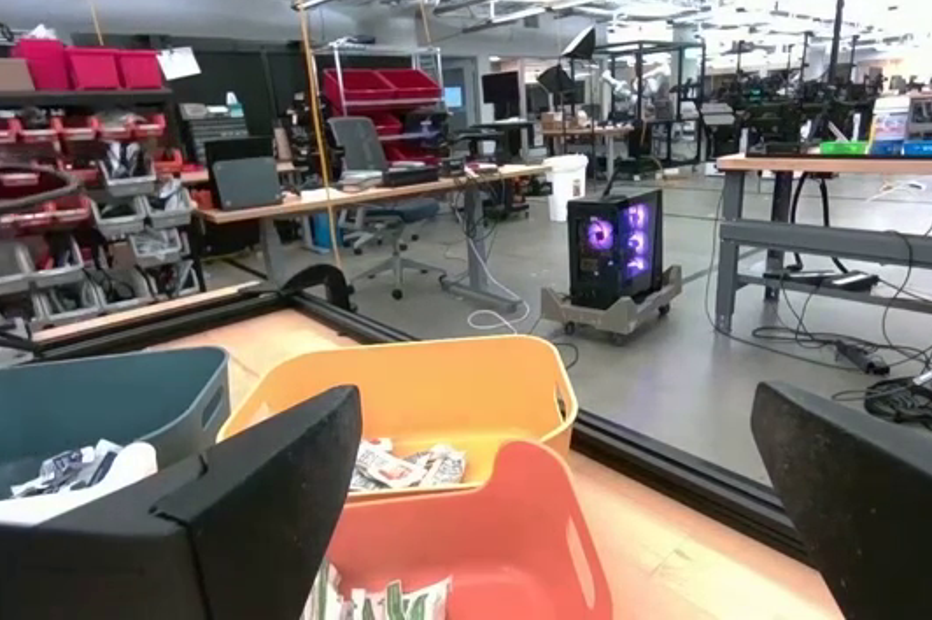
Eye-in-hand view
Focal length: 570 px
> Tell me the gap between the fingertips and the yellow bin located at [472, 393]. A rough figure will do.
340 mm
